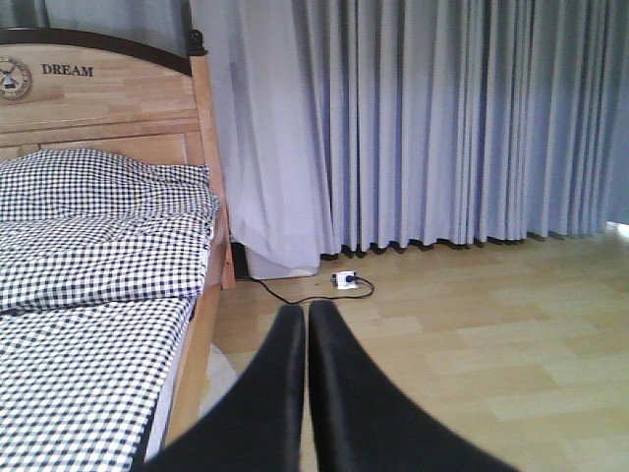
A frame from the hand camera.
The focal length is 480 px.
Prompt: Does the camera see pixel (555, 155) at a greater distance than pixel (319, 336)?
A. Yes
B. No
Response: A.

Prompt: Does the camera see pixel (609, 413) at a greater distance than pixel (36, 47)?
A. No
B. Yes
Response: A.

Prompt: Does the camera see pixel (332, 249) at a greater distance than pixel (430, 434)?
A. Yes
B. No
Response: A.

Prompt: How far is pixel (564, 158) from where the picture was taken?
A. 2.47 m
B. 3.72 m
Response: A.

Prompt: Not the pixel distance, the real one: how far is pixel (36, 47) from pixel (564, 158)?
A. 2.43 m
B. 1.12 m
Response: A.

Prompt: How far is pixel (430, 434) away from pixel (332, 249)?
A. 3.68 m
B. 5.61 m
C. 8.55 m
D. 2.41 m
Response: D.

